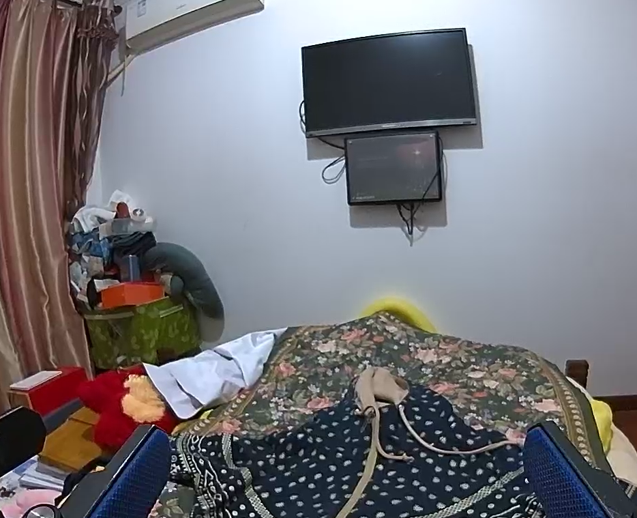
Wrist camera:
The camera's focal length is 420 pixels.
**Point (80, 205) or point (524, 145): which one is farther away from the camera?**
point (80, 205)

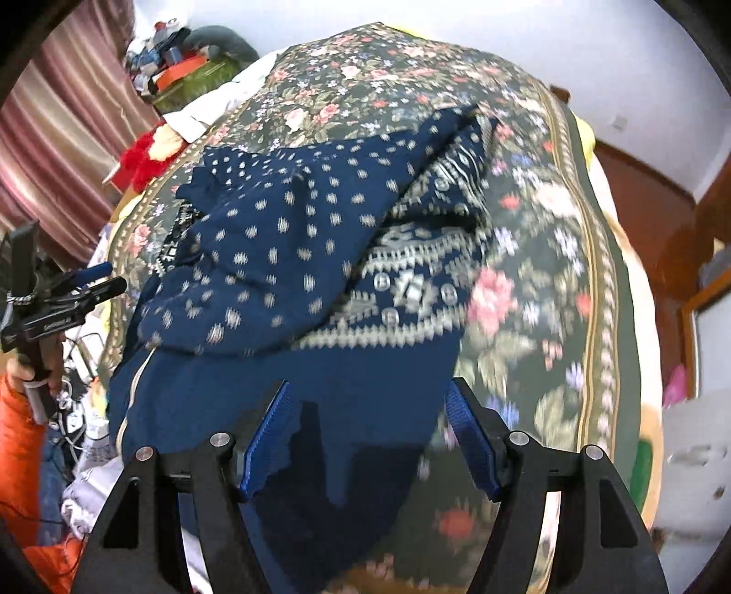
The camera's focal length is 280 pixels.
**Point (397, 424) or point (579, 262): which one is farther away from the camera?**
point (579, 262)

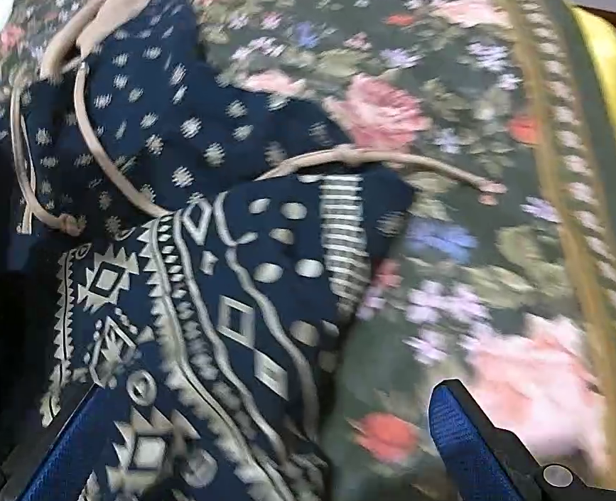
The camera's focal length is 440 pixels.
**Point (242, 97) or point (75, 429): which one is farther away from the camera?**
point (242, 97)

